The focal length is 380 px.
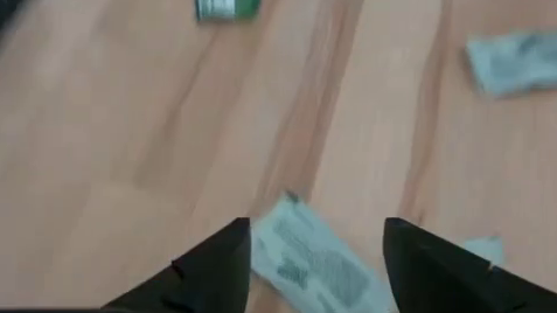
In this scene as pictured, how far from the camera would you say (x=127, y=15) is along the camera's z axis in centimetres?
20.9

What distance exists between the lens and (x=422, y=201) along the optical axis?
0.156 meters

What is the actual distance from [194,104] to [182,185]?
0.136ft

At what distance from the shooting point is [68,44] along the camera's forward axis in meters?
0.201

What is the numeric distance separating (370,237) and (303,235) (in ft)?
0.089

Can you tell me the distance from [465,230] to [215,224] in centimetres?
10.1

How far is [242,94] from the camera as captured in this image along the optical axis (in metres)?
0.183

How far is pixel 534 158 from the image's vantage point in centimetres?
16.4

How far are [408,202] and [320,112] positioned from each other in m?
0.056

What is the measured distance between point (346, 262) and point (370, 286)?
13mm

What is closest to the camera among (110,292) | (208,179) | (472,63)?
(110,292)

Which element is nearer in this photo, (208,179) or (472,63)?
(208,179)

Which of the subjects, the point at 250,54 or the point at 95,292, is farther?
the point at 250,54

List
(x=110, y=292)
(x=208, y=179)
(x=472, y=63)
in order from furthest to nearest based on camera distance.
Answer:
(x=472, y=63)
(x=208, y=179)
(x=110, y=292)

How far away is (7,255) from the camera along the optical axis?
15.0 centimetres

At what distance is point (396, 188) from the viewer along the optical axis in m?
0.159

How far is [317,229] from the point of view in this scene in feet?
0.495

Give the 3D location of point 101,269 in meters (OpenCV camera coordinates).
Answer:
(-0.070, 0.044, 0.147)

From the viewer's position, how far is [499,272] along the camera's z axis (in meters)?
0.068

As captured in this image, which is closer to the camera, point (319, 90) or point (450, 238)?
point (450, 238)

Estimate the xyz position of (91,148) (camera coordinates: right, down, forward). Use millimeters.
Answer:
(-85, -3, 172)

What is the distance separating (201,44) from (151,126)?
5.3cm

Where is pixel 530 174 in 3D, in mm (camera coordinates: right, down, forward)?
(108, 8, 160)
